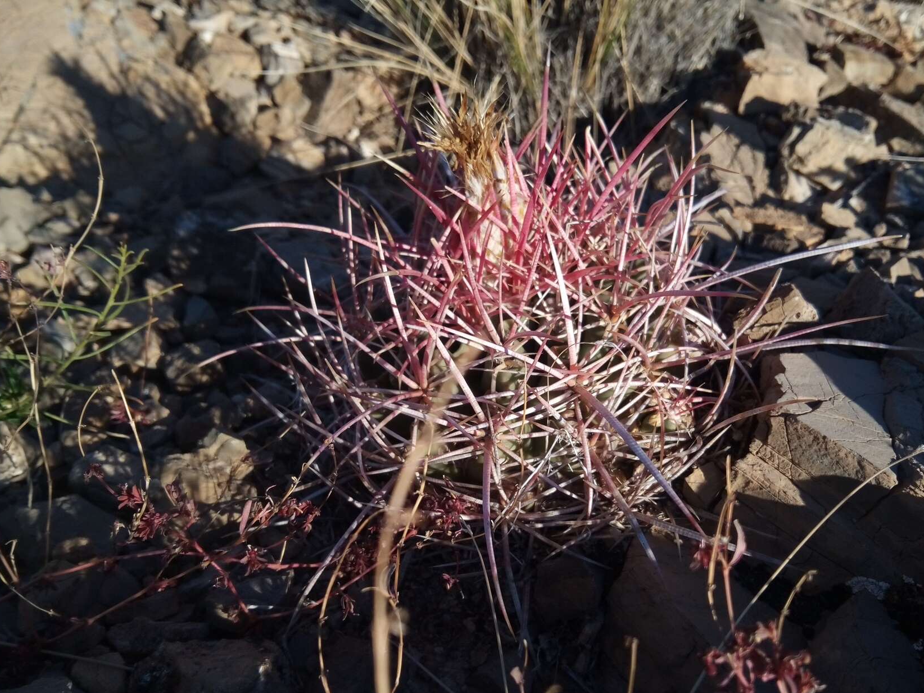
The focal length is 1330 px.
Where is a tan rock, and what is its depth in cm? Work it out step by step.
Location: (830, 151)
Edge pixels: (786, 154), (887, 148)
Apparent span = sqrt((887 - 786)^2 + (154 - 148)^2) = 101 px
Real span: about 5.0 cm
Distance = focal length * real span / apparent span = 1330 * 5.0 / 101 = 65.8 cm
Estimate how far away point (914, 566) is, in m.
0.476
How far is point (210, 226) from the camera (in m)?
0.653
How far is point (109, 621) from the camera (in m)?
0.497
